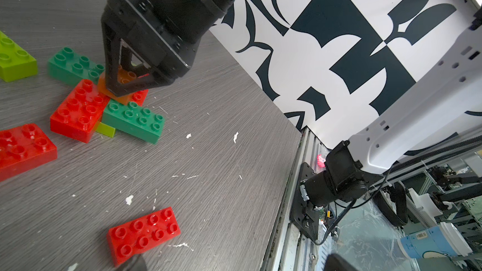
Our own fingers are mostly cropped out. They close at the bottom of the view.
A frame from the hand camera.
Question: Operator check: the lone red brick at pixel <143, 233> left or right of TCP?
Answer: Confirmed: left.

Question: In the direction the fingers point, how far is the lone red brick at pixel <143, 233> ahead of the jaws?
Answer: About 7.5 centimeters.

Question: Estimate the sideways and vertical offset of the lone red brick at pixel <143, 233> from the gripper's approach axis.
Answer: Move the gripper 8.9 centimeters left and 5.9 centimeters down.

